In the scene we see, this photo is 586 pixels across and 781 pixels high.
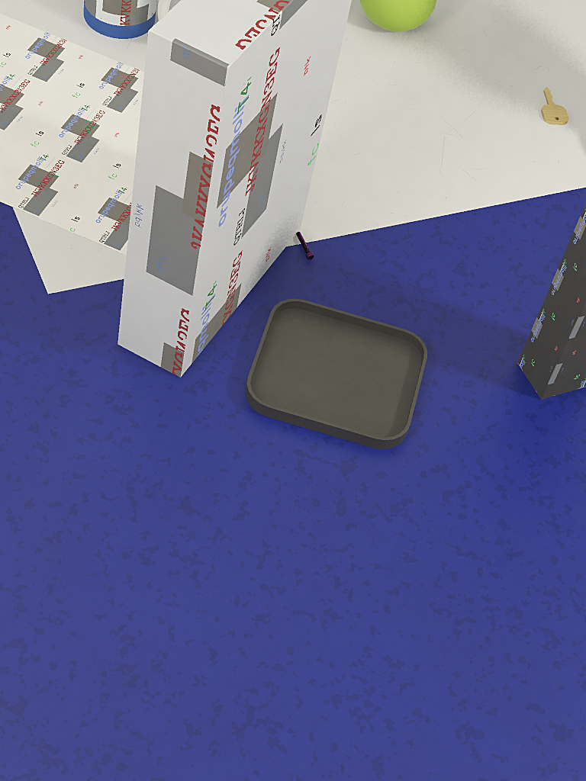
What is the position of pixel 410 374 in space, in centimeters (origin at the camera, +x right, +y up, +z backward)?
(9.3, 1.3, -117.6)

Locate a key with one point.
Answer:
(553, 111)

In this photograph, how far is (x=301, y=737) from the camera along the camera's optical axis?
38.32 inches

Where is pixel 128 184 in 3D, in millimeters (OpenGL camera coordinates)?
(-139, 174, -1261)

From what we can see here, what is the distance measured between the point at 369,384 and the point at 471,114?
1.155 ft

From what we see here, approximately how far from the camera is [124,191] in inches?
49.43

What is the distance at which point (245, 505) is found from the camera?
107.9cm

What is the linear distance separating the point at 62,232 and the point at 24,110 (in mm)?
147

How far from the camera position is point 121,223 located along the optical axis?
123.2cm

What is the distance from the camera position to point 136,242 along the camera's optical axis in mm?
1058

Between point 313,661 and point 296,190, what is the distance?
0.386m

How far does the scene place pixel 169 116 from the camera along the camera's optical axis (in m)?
0.958

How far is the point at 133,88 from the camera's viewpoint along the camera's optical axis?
1336mm

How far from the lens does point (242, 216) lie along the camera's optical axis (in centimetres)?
108.5

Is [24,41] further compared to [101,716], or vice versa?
[24,41]

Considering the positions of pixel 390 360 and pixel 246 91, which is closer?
pixel 246 91

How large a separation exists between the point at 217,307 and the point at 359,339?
12.4 centimetres

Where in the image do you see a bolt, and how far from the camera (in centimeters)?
[304, 245], 124.2 centimeters

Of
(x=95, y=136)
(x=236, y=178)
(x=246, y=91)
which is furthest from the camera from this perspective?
(x=95, y=136)
